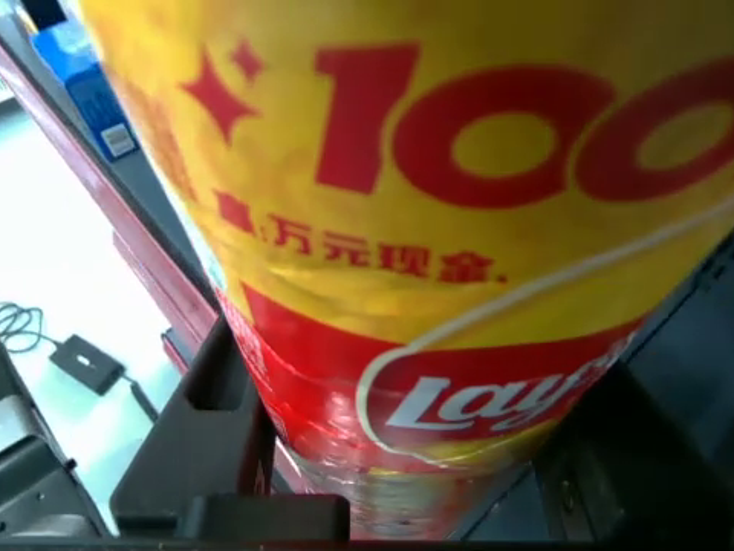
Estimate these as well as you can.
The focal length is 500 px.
I want to know how far the spot at (727, 332) is from the camera. I need it in feet. Tell me briefly.
Answer:
Roughly 1.2 feet.
I want to know how far the spot at (71, 332) is from the camera. I need it in feet. Tell me briefly.
Answer:
Roughly 4.5 feet.
I want to know how far the spot at (138, 369) is from the camera. I need it in feet. Tell me briefly.
Answer:
Roughly 4.3 feet.
I want to know how far the spot at (92, 459) is from the camera. I need it in feet. Tell me briefly.
Answer:
Roughly 4.0 feet.
I want to know how far the spot at (693, 340) is from the camera. I need it in feet. Tell me briefly.
Answer:
Roughly 1.2 feet.
I want to know how far the spot at (77, 337) is from the camera. I need it in feet. Tell me briefly.
Answer:
Roughly 4.5 feet.
Could you work out the distance between the spot at (71, 332) and the spot at (693, 340) (feet)? Tell me briefly.
Answer:
Best guess: 4.8 feet.
If you stretched a string from the spot at (92, 459) straight to the spot at (77, 337), how long would it be (feet)? Answer in a sentence.
Answer:
The distance is about 1.1 feet.
